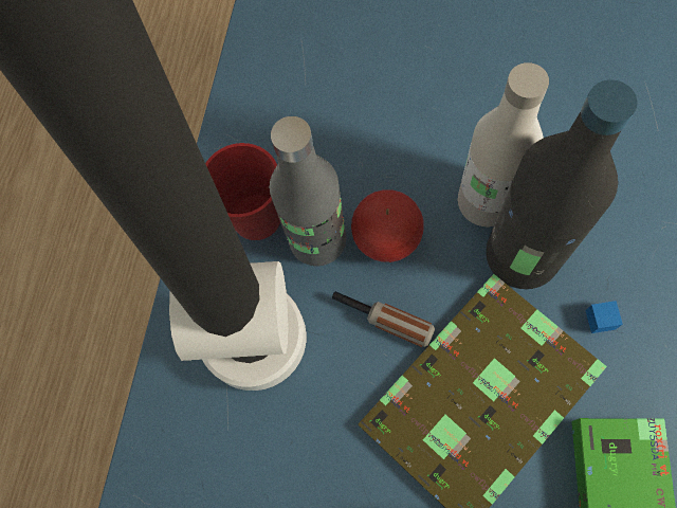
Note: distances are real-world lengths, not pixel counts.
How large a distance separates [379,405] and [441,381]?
0.064 m

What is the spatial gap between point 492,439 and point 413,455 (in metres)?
0.075

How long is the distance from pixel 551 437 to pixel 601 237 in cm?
20.9

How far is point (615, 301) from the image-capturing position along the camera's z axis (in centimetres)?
69.0

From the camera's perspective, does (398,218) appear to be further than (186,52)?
No

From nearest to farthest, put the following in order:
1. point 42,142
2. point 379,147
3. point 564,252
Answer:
point 564,252, point 379,147, point 42,142

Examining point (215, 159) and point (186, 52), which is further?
point (186, 52)

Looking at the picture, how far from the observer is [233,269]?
0.492m

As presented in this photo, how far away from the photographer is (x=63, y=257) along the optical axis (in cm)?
178.4

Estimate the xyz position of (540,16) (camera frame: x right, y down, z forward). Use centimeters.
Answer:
(23.0, -27.1, 82.2)

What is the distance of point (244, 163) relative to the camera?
71.2 cm

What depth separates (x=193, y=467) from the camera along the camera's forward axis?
2.255 ft

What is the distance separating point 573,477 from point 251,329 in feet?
1.095

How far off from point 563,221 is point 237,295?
251 mm

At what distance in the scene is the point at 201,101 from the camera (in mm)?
1901

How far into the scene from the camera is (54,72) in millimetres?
275

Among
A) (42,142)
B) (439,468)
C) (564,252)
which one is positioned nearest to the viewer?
(564,252)

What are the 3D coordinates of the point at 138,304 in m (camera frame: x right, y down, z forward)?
(-0.482, 0.121, 1.734)

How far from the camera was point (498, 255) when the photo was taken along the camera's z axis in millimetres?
685

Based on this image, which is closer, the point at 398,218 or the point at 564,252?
the point at 564,252

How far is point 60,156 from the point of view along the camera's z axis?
6.148 feet

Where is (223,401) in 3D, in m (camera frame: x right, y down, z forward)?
(-0.112, 0.144, 0.705)
